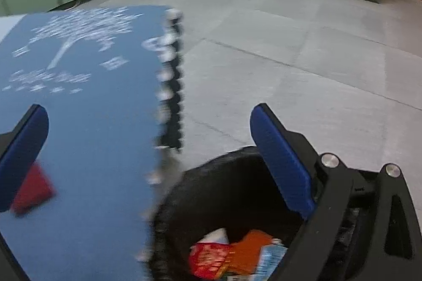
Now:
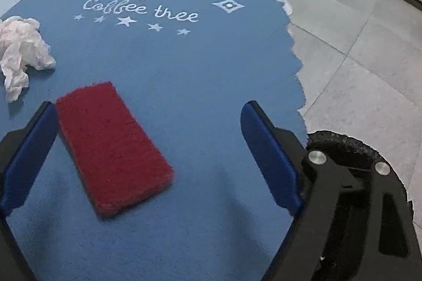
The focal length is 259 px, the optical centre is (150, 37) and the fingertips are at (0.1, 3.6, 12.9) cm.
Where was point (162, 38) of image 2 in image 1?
[61, 98]
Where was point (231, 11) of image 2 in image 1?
[116, 67]
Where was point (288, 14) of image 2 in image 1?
[164, 60]
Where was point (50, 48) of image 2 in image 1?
out of view
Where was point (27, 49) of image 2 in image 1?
out of view
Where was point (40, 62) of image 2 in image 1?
out of view
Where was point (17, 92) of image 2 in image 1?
out of view
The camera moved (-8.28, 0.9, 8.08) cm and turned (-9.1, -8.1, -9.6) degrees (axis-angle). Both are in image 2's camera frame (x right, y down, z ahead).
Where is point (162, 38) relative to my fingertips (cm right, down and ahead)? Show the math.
Match in image 1: (61, 98)
Lens distortion: too large to triangulate
Depth by eye ≈ 23.1 cm
Right of the camera = (x - centre x) × depth / focal length = (162 - 150) × 23.1 / 259 = 1.1 cm
Down from the camera = (y - centre y) × depth / focal length = (38 - 37) × 23.1 / 259 = 0.1 cm
From the fingertips = (right, down, depth) - fingertips = (1.1, 0.1, 23.1) - (0.1, 3.6, 12.9) = (1.0, -3.5, 10.2) cm
Between the fingers? no
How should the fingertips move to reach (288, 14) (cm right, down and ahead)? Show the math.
Match in image 1: (164, 60)
Lens distortion: too large to triangulate
Depth by eye ≈ 25.4 cm
Right of the camera ≈ 15.0 cm
Down from the camera ≈ -2.5 cm
From the fingertips = (right, down, depth) - fingertips = (15.0, -2.5, 25.4) - (0.1, 3.6, 12.9) = (14.9, -6.1, 12.5) cm
Between the fingers? no
